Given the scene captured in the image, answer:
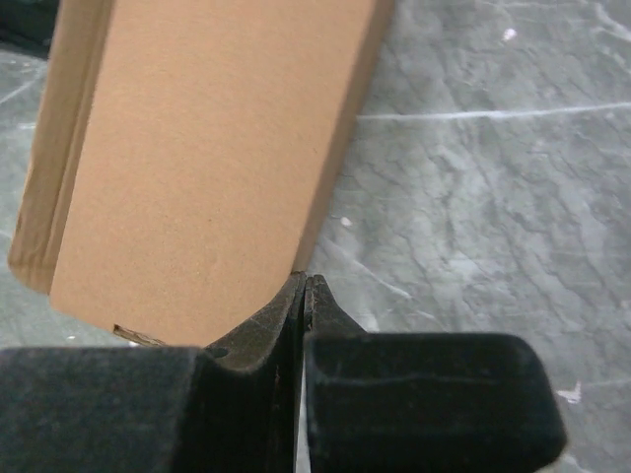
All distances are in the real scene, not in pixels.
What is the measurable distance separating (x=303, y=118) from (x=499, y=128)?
0.305ft

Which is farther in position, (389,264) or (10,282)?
(10,282)

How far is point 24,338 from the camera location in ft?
0.732

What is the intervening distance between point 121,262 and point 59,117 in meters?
0.057

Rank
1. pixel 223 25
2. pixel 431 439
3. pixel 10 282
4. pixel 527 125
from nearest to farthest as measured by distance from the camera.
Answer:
1. pixel 431 439
2. pixel 223 25
3. pixel 527 125
4. pixel 10 282

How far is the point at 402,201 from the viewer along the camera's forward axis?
18.1 cm

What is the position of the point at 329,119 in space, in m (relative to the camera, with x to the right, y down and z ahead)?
(0.002, -0.039, 0.133)

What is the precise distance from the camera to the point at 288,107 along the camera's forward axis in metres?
0.133

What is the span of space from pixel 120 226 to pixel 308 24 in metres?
0.096

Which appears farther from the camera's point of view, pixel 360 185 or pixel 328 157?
pixel 360 185

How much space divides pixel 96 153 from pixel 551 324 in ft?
0.662

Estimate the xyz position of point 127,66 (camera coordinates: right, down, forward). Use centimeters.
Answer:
(-6.8, -5.8, 13.4)

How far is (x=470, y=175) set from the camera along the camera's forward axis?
0.573ft

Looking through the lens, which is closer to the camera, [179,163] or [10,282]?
[179,163]

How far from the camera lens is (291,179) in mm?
134

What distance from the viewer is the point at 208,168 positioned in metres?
0.135

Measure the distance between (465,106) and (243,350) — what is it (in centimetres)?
15.0

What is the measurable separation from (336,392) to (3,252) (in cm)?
26.2

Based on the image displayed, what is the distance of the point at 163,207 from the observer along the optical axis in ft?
0.448

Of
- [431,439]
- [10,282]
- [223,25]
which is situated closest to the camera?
[431,439]

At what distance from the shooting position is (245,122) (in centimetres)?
13.3

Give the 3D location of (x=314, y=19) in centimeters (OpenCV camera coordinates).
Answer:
(-0.3, -7.3, 13.1)

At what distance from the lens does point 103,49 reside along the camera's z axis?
0.135 metres
